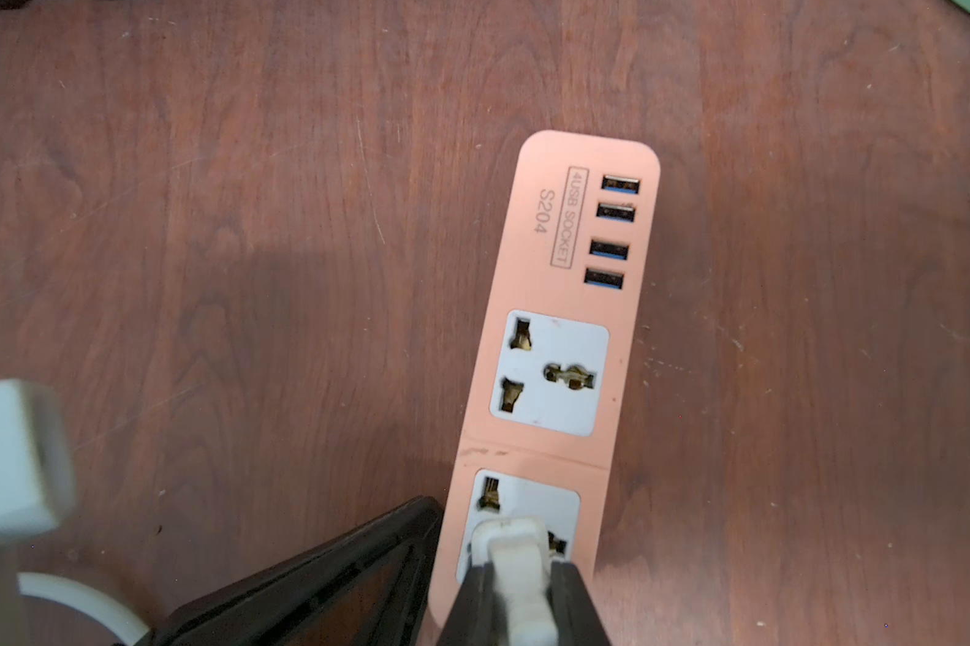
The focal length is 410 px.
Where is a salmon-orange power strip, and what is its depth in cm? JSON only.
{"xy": [561, 263], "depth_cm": 12.6}
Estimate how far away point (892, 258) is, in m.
0.161
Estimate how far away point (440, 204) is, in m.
0.186
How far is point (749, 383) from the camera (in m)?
0.161
